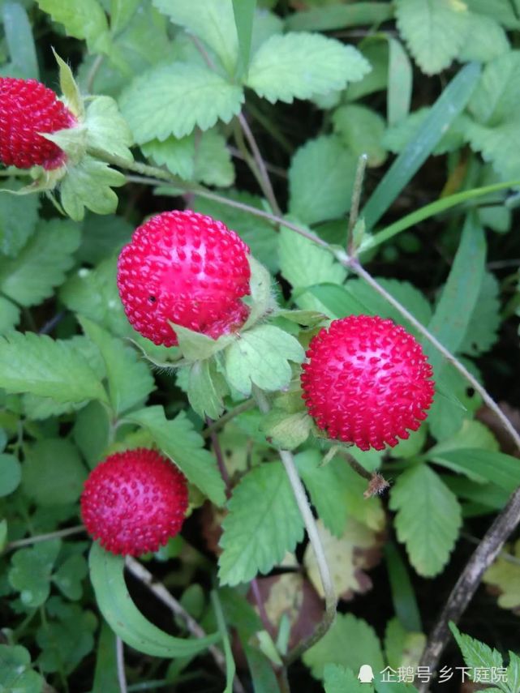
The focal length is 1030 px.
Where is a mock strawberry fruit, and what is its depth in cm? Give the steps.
Position in the image: (184, 277)
Endpoints: (118, 280), (249, 272)
Span in the image = √((249 − 118)² + (280 − 272)²) = 131 px
Actual span ≈ 1.3 cm
Depth = focal length × actual span / span in the image = 1030 × 1.3 / 131 = 10.2 cm
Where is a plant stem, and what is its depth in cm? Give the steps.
Position in the image: (318, 555)
Endpoints: (287, 450), (320, 638)
Span in the image = √((320 − 287)² + (638 − 450)²) = 191 px
Actual span ≈ 2.0 cm
Depth = focal length × actual span / span in the image = 1030 × 2.0 / 191 = 10.8 cm
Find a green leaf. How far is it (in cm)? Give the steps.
Position in the image: (423, 143)
Endpoints: (366, 224), (474, 63)
Span in the image = √((474 − 366)² + (224 − 63)²) = 194 px
Actual span ≈ 2.6 cm
Depth = focal length × actual span / span in the image = 1030 × 2.6 / 194 = 13.8 cm
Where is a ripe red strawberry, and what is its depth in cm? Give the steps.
Position in the image: (367, 382)
Endpoints: (324, 328), (407, 437)
Span in the image = √((407 − 324)² + (437 − 328)²) = 137 px
Actual span ≈ 1.3 cm
Depth = focal length × actual span / span in the image = 1030 × 1.3 / 137 = 9.8 cm
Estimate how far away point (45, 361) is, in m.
0.116
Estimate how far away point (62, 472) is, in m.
0.132
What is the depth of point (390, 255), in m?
0.155
